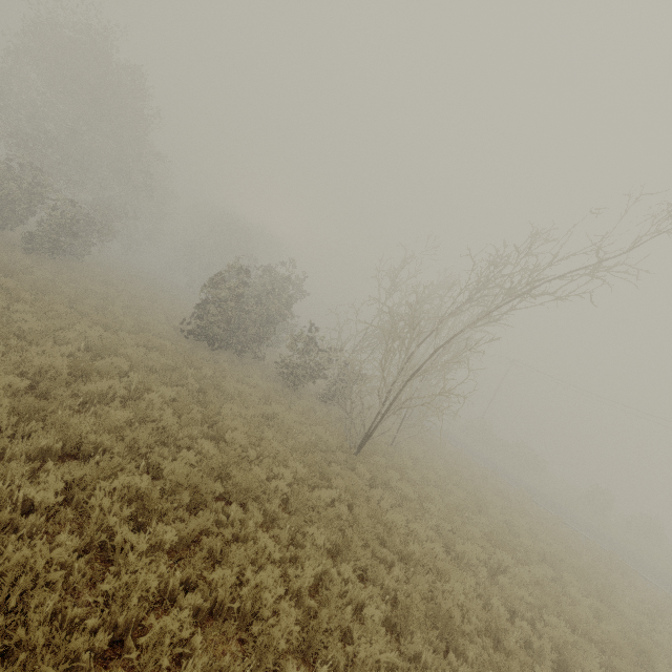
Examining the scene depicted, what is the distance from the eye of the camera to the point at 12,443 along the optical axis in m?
5.24

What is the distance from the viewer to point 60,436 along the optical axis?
5.78m

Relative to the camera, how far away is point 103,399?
318 inches

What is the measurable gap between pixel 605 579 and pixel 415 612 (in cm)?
1406

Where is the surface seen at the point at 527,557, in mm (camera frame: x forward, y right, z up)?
(11188, 6380, -7359)

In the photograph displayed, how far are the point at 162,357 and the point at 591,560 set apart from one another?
2029 centimetres

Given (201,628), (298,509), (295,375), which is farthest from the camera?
(295,375)

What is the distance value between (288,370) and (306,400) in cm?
266

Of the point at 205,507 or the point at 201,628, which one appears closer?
the point at 201,628

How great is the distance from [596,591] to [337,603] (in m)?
11.0

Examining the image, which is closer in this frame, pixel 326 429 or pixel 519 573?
pixel 519 573

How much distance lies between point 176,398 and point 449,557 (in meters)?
8.54

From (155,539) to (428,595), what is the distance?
5.37 meters

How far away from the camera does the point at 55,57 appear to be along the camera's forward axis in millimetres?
24000

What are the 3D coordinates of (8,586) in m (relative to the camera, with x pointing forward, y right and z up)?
(3.34, -3.25, -2.49)

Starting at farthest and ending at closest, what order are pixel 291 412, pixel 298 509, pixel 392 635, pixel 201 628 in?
1. pixel 291 412
2. pixel 298 509
3. pixel 392 635
4. pixel 201 628

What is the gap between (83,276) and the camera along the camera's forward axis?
61.4 ft

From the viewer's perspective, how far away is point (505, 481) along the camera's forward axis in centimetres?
2288

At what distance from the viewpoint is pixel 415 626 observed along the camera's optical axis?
220 inches

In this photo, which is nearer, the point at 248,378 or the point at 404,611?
the point at 404,611

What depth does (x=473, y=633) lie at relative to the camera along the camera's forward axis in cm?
644

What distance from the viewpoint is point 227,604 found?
170 inches
